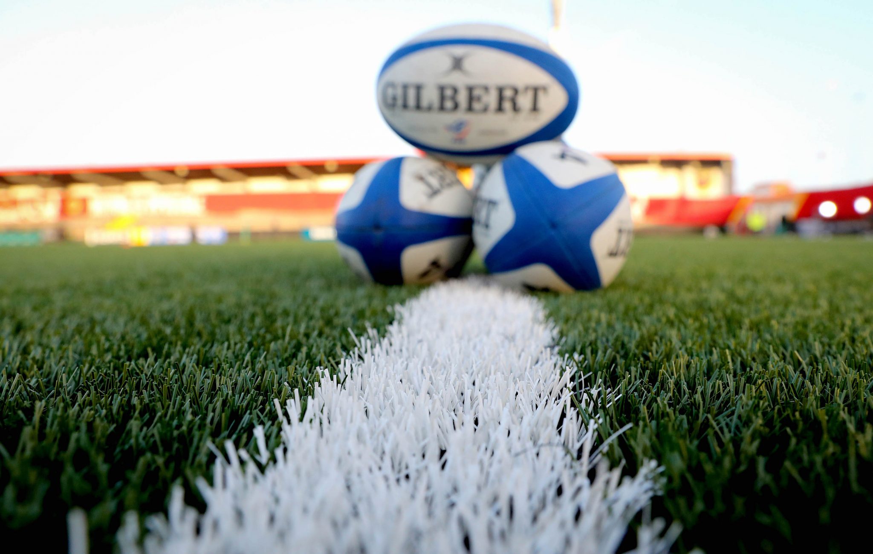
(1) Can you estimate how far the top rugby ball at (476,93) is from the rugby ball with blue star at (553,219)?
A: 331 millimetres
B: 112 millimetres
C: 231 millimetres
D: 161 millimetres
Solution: C
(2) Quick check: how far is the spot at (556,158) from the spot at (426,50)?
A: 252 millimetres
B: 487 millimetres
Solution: A
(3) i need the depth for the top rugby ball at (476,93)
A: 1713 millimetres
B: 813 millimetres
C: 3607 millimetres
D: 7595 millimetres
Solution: B
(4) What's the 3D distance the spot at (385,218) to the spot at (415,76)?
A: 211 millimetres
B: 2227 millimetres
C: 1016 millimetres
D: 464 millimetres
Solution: A
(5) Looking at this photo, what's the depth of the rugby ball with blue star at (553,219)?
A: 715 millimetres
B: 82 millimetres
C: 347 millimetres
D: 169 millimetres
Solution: A
